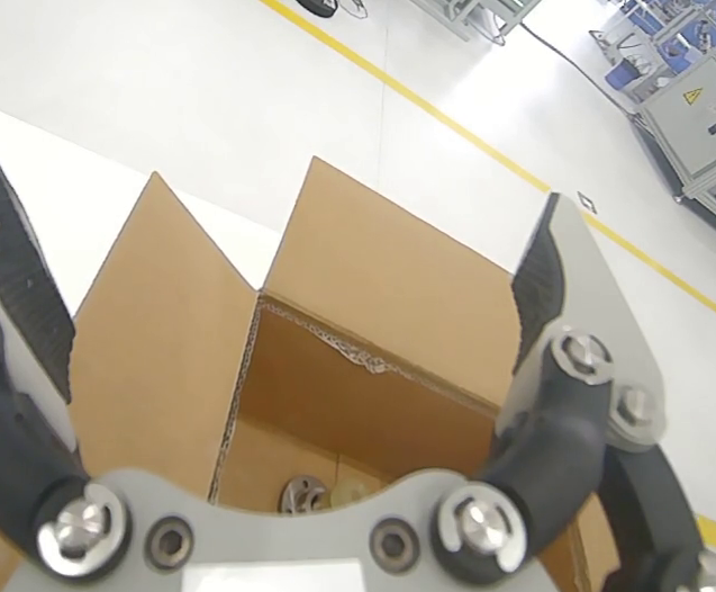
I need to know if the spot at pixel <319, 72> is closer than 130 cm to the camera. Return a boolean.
False
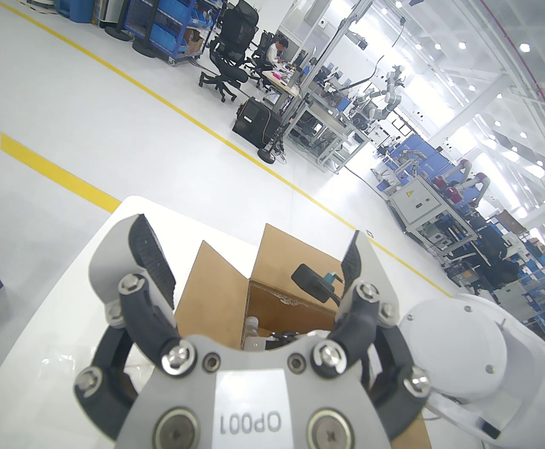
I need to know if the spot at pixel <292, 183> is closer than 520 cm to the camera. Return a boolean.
True
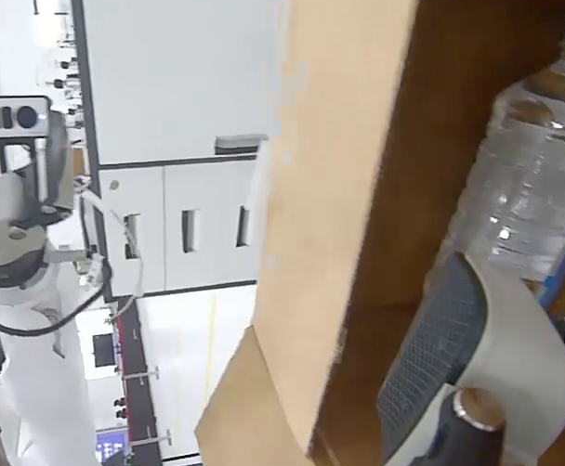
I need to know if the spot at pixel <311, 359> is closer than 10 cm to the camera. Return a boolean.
False
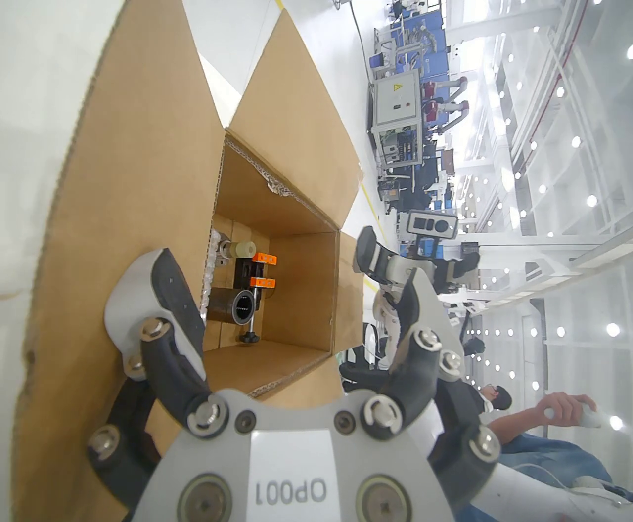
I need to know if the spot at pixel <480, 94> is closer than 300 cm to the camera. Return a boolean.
False
